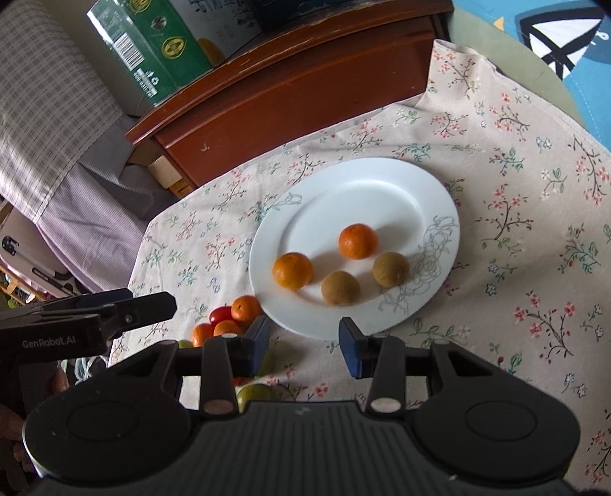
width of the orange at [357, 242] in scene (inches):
1.3
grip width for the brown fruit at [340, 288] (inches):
1.2
